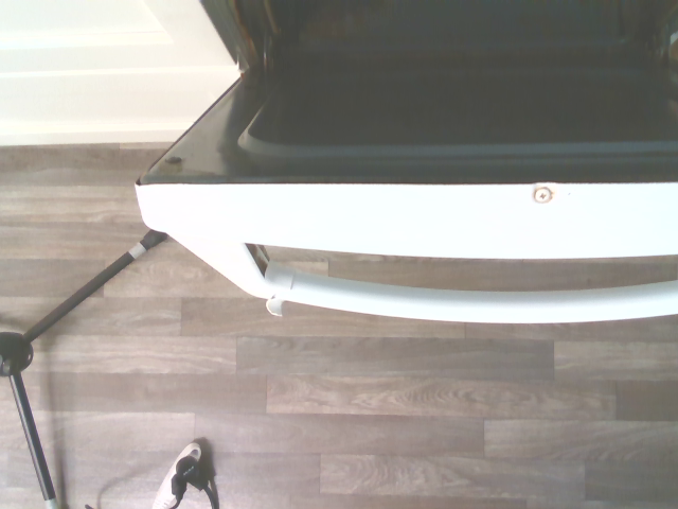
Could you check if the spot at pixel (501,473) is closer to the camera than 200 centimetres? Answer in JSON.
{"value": true}

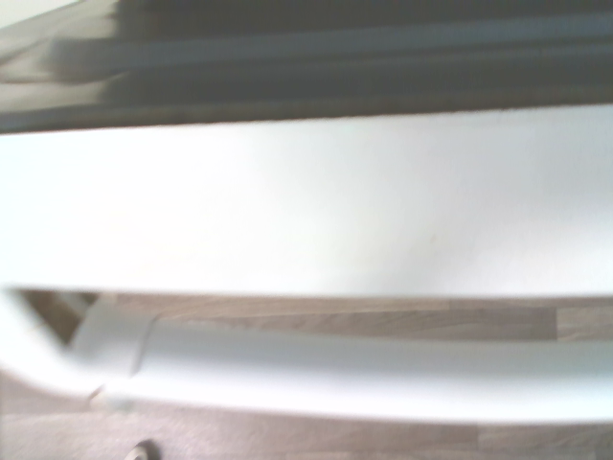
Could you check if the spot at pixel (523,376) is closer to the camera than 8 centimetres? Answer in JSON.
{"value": false}

